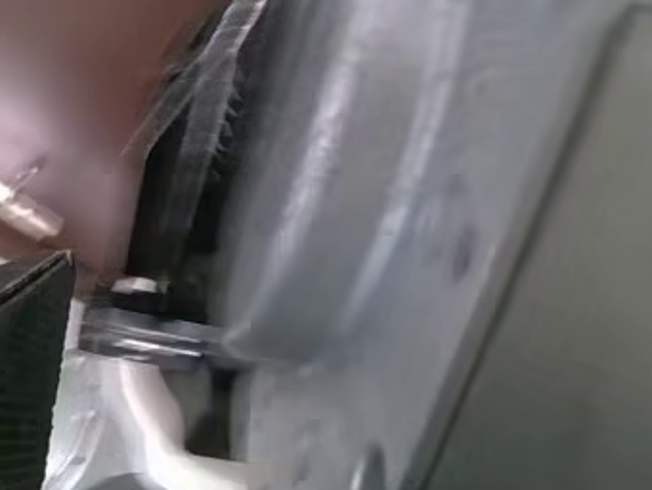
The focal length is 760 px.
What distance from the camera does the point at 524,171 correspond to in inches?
2.61

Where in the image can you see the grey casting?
(499,224)

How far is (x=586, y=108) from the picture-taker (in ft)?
0.21

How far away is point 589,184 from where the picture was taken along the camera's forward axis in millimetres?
66

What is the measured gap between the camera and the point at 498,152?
2.77 inches

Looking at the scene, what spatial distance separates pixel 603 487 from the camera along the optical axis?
0.224ft

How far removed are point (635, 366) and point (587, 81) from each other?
2.4cm

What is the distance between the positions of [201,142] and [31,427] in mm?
41

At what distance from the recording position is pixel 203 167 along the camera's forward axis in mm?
98

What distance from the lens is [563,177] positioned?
2.58 inches

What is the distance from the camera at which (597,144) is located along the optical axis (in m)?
0.07

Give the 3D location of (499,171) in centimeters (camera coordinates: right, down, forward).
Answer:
(1.5, -0.7, 7.0)

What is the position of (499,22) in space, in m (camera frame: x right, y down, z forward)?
(0.016, -0.021, 0.073)

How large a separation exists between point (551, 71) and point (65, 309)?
6.4cm
